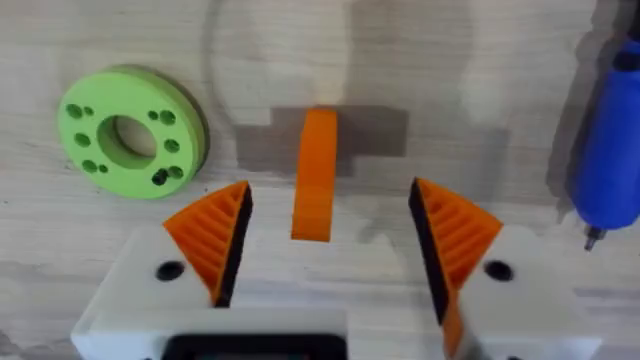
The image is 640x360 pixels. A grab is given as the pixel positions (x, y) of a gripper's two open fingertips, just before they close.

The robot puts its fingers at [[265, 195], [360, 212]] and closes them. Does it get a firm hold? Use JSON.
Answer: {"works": true}

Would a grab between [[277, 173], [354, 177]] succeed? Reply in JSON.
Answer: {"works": true}

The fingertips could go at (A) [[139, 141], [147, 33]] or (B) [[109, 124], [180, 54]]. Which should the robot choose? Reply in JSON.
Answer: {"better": "A", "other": "finger_hits_object"}

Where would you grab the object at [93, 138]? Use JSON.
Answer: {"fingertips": [[73, 63], [137, 129]]}

